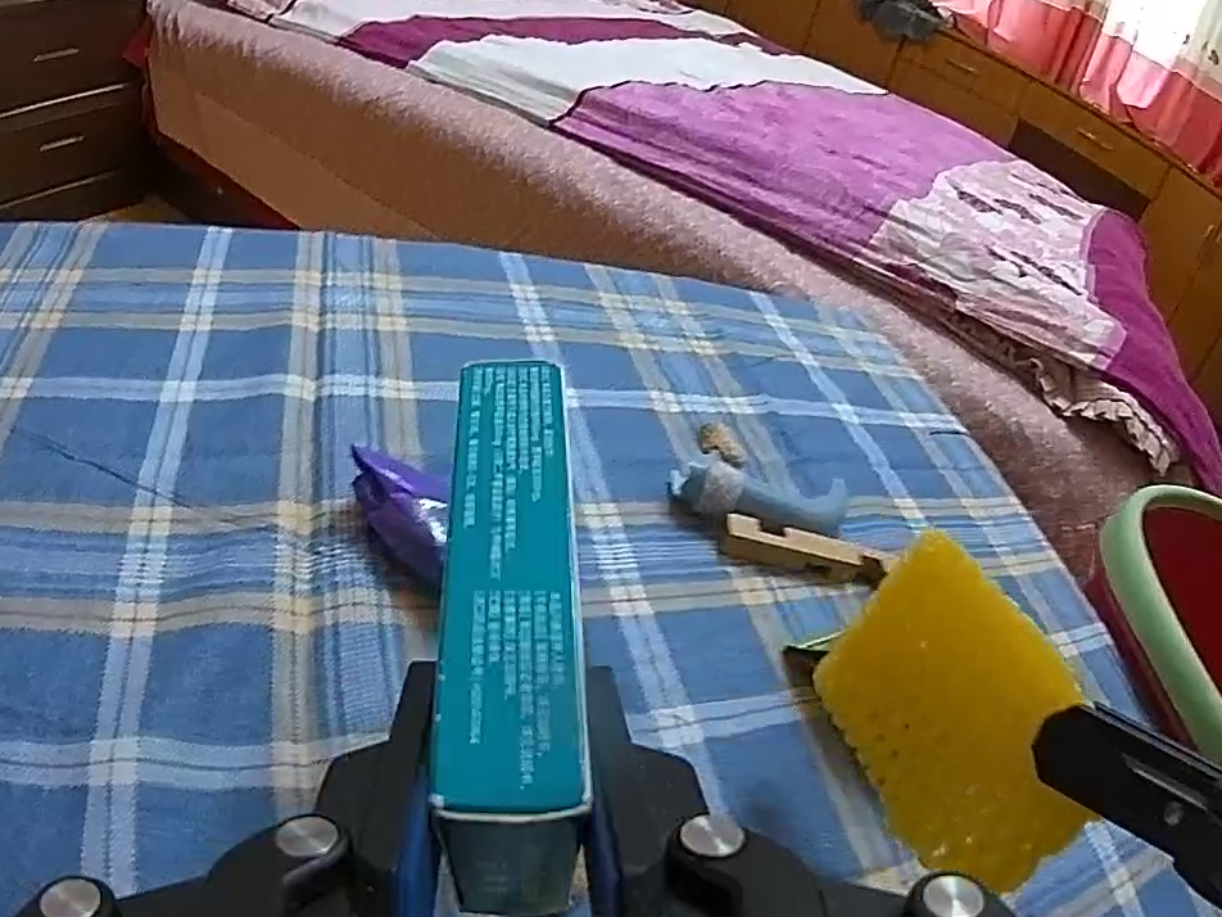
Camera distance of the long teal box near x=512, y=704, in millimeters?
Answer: Estimated at 100 millimeters.
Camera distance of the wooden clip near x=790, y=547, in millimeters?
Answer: Estimated at 272 millimeters.
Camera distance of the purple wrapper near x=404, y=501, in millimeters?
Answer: Estimated at 229 millimeters.
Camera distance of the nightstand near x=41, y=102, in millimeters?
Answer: Estimated at 1214 millimeters.
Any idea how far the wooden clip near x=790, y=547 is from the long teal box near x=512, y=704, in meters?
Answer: It's about 0.198 meters.
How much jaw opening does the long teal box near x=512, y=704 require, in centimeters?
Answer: Around 1.9 centimeters across.
